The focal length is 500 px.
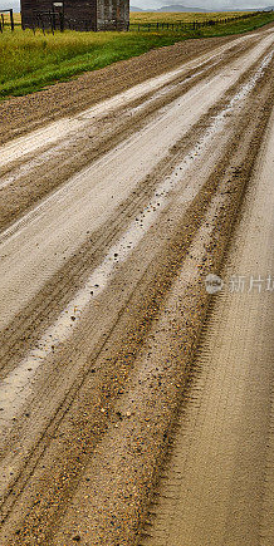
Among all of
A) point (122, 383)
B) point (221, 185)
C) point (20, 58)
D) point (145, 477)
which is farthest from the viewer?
point (20, 58)

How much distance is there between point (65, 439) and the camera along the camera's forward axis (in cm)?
290

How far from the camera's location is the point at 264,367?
11.6 ft

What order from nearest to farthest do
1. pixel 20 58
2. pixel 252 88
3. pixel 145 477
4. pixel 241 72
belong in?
1. pixel 145 477
2. pixel 252 88
3. pixel 241 72
4. pixel 20 58

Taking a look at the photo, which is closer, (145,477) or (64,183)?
(145,477)

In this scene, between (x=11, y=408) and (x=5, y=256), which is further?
(x=5, y=256)

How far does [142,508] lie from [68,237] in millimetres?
3288

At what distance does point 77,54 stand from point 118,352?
798 inches

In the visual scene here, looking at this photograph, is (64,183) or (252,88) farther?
(252,88)

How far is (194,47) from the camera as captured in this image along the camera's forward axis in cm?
2329

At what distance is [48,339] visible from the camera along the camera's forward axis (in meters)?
3.76

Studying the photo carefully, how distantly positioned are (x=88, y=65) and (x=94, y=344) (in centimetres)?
1533

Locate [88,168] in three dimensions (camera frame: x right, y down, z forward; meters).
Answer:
(-0.71, -1.51, 7.24)

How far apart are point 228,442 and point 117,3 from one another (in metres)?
49.7

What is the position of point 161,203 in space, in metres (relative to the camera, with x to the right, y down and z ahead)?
(0.29, -0.83, 6.06)

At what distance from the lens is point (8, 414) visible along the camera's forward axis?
3075 mm

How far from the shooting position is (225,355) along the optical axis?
3621 mm

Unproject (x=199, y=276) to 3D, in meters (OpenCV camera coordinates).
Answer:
(0.56, 0.04, 4.59)

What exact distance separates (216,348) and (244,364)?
0.81 ft

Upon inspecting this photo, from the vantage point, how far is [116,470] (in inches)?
107

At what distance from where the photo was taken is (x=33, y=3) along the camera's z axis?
39792 mm

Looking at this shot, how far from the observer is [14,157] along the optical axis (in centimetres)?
782

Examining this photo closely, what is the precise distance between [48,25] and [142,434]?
42789 millimetres
